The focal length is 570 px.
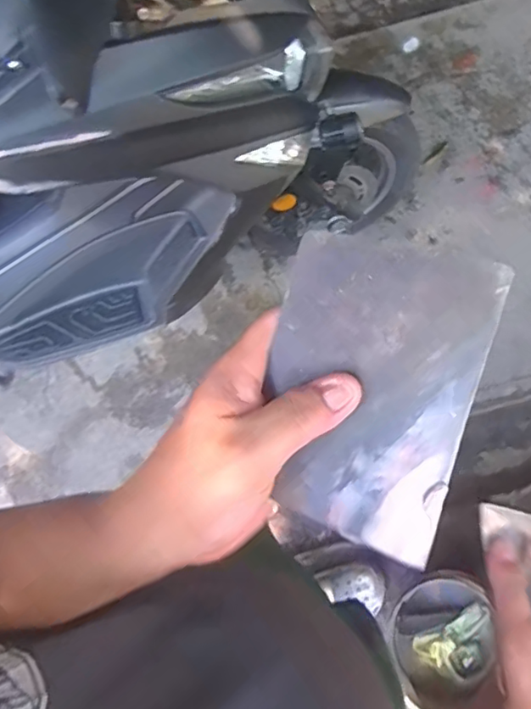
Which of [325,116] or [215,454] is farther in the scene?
[325,116]

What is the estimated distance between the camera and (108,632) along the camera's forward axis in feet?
1.16

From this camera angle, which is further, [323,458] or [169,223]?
[169,223]

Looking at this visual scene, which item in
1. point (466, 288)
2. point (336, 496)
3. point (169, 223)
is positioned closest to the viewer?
point (466, 288)

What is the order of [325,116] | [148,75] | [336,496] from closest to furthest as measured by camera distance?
1. [336,496]
2. [148,75]
3. [325,116]

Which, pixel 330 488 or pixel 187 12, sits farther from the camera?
pixel 187 12

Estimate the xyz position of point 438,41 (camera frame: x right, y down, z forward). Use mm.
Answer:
(569, -1031, 1699)

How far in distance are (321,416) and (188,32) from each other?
27.60 inches

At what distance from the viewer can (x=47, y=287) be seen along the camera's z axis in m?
1.35

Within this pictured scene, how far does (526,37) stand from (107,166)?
1529 millimetres

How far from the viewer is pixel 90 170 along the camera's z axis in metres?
0.85

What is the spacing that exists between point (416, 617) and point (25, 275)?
3.501ft

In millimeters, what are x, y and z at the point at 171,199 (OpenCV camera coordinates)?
(-171, -301, 1106)

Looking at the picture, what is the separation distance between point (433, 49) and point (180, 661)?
74.18 inches

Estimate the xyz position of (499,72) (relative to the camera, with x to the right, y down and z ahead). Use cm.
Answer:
(74.6, -90.3, 163.4)

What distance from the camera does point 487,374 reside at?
1.43 m

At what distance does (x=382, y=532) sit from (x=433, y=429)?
5.3 centimetres

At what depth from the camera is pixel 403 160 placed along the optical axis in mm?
1336

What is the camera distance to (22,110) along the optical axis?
0.73 metres

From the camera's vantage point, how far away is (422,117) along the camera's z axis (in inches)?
66.25

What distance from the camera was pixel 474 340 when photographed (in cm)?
25.2

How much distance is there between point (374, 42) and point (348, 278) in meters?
1.88

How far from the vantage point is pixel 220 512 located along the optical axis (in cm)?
25.9
